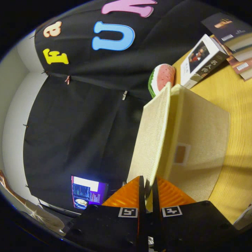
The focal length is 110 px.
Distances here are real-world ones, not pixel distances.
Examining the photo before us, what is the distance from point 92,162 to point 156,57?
47.63 inches

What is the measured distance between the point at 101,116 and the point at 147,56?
0.768 meters

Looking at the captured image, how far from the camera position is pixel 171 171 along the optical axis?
147 mm

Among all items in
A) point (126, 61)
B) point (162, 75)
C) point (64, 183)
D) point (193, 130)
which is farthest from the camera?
point (64, 183)

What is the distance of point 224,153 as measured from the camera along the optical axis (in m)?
0.172

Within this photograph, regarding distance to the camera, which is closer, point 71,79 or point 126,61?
point 126,61

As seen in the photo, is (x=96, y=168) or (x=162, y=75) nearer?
(x=162, y=75)

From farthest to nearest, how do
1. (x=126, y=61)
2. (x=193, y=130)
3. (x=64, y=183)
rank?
1. (x=64, y=183)
2. (x=126, y=61)
3. (x=193, y=130)

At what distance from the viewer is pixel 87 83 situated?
3.837ft

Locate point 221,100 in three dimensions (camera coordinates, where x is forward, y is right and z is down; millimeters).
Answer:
(224, 251, -86)

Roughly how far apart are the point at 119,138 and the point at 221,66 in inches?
41.58

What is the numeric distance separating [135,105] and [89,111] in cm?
48.1

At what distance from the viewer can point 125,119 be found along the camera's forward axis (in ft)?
3.816

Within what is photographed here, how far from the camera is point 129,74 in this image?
92.3 centimetres

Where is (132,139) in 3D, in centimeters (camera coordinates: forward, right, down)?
(114.0, 6.6, 15.4)

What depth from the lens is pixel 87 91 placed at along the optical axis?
1.167 meters

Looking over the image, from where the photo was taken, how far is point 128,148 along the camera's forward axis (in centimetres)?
113.0

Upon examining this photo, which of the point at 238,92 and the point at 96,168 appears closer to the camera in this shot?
the point at 238,92

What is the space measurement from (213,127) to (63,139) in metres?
1.281

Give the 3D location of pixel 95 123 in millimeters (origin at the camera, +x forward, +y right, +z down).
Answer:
(1148, -315, -28)

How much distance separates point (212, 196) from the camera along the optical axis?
160mm

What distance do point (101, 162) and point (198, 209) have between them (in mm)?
1162

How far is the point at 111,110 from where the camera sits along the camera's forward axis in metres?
1.166
